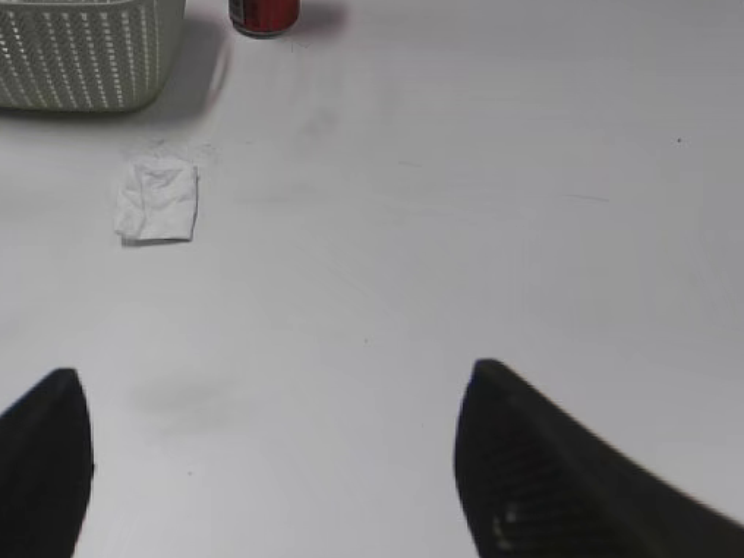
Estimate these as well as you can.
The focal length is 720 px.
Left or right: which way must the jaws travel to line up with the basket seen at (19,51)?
left

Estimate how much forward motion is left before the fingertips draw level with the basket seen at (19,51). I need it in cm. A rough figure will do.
around 37cm

